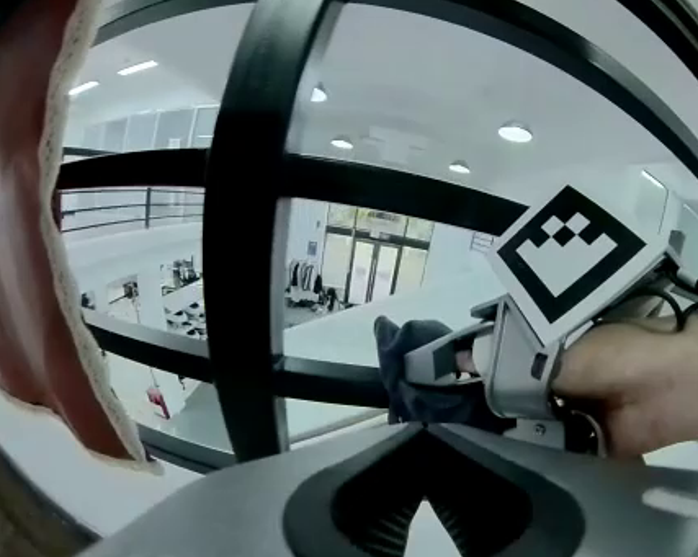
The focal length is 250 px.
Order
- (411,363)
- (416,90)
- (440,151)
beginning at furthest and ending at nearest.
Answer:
1. (440,151)
2. (416,90)
3. (411,363)

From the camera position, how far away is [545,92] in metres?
2.579

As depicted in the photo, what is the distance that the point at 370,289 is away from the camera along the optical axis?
776.1cm

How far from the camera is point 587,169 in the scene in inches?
97.22

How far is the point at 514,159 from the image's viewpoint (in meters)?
4.570

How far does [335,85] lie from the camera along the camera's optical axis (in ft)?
14.354

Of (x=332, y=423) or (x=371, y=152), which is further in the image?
(x=371, y=152)

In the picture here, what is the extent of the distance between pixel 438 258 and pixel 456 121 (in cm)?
395.5

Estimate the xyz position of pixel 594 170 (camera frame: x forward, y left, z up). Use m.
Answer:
(2.336, -3.381, 1.745)

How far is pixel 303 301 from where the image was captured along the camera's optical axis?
294.68 inches

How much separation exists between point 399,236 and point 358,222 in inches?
50.01

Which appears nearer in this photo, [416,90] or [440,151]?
[416,90]

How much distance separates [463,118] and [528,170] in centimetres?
173.9

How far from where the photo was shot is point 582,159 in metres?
2.532

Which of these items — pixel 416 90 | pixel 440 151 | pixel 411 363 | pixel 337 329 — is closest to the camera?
pixel 411 363

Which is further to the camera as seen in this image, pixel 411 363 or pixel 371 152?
pixel 371 152

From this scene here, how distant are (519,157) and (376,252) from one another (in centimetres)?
462.0

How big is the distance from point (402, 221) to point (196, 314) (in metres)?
5.670

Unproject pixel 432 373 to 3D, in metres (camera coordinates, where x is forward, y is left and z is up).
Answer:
(0.150, -0.054, -0.064)

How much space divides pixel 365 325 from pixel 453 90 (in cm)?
441.4

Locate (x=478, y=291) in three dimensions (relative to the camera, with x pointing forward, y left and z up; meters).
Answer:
(1.582, -0.906, -0.081)

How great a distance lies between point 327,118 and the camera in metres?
5.715

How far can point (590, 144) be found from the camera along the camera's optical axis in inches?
90.83
